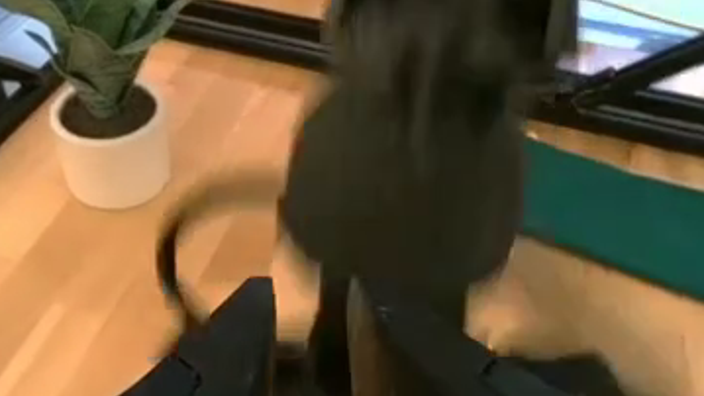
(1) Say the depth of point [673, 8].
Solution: About 286.9 cm.
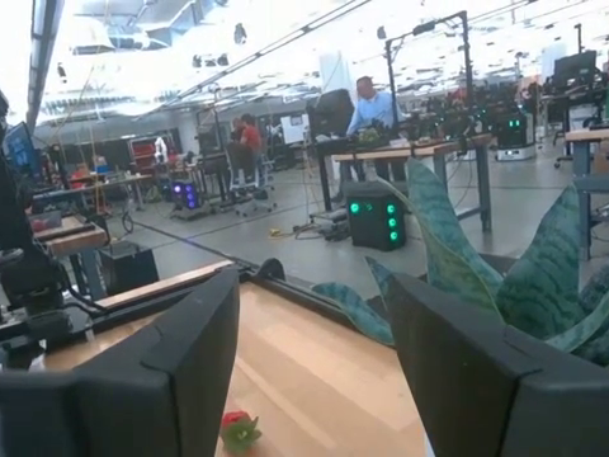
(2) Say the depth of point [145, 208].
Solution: About 515.9 cm.
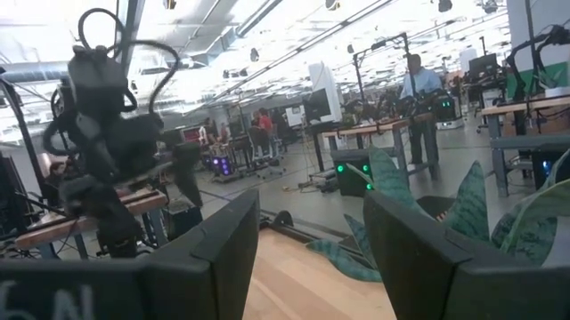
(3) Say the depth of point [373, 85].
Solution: About 427.6 cm.
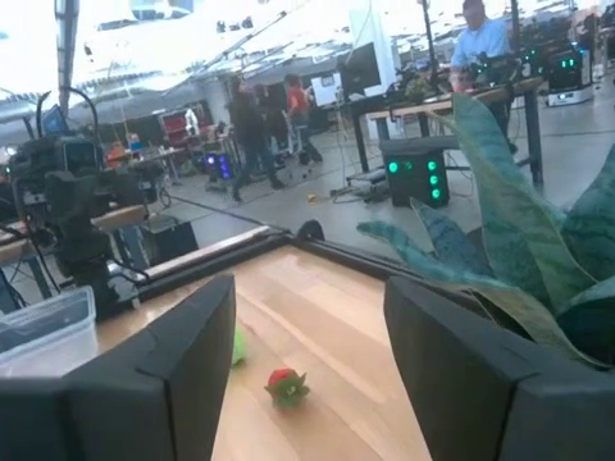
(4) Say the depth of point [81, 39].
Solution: About 466.8 cm.
